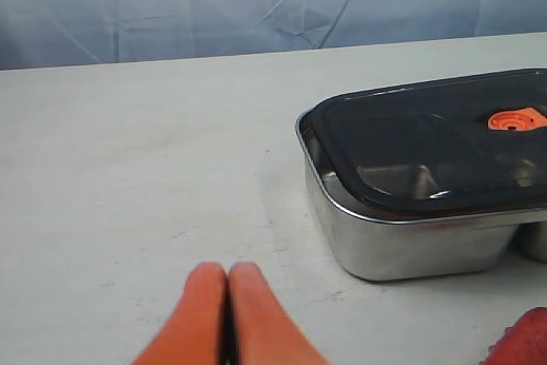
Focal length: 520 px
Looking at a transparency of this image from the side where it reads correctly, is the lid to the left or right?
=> Right.
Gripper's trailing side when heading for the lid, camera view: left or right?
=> Left.
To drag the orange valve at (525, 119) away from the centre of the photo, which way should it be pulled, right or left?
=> Right.
